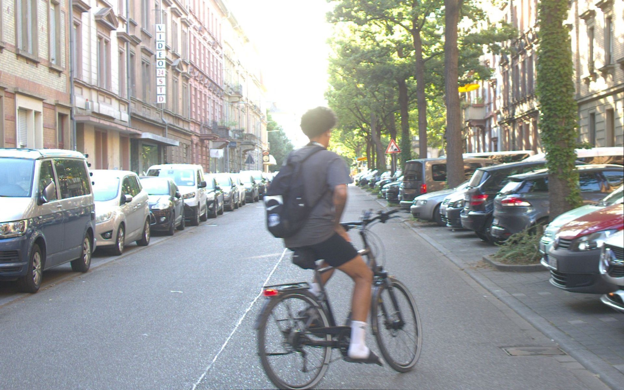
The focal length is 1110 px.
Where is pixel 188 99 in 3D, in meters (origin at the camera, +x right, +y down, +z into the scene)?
(-7.33, -5.48, 67.43)

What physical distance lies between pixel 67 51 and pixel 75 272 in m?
22.4

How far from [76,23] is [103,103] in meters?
4.42

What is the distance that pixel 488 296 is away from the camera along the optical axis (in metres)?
13.5

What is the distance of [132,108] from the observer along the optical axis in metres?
49.2

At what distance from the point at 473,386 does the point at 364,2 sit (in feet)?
127

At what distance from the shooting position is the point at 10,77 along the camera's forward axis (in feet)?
104

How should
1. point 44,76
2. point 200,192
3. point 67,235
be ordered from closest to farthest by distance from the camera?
point 67,235
point 200,192
point 44,76

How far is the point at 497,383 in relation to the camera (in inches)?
318

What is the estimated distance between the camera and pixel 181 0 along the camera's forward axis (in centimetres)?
6318

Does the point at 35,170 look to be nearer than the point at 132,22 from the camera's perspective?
Yes

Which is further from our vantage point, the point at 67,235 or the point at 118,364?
the point at 67,235

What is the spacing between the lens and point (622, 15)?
42387 mm

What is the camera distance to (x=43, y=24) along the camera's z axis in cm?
3552

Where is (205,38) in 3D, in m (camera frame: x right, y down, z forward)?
(-7.19, -10.45, 77.01)

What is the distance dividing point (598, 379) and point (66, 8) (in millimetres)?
32923

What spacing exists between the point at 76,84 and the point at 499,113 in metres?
40.4

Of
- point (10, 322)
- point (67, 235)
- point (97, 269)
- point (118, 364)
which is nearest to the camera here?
point (118, 364)

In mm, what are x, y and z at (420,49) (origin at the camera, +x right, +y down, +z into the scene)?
(5301, -6761, 53437)

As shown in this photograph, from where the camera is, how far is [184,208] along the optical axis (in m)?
28.2

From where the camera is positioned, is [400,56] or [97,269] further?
[400,56]

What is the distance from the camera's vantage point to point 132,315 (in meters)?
12.3

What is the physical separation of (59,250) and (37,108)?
20.1m
